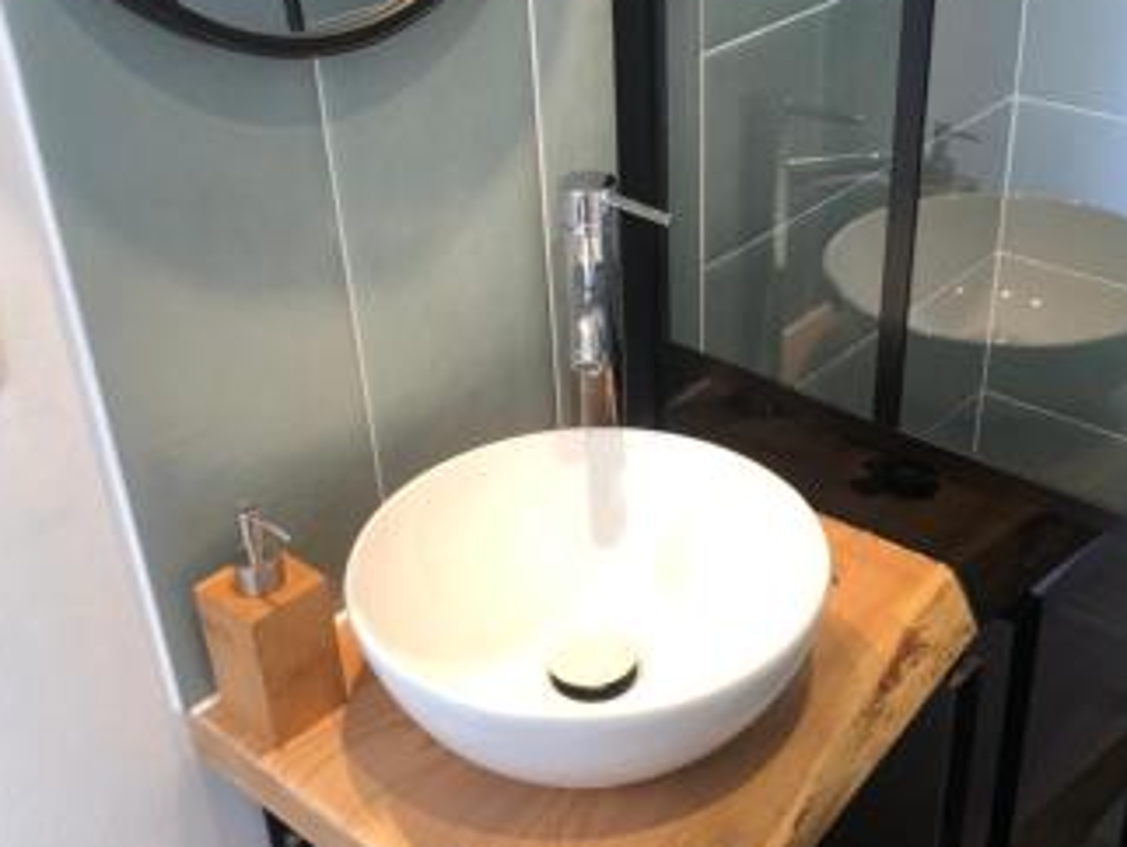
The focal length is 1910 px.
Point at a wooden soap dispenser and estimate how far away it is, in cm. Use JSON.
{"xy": [271, 638], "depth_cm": 123.9}
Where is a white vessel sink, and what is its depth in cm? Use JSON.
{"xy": [589, 600], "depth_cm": 138.6}
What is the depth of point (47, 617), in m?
1.217
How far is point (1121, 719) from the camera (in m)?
1.666
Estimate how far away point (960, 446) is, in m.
1.494
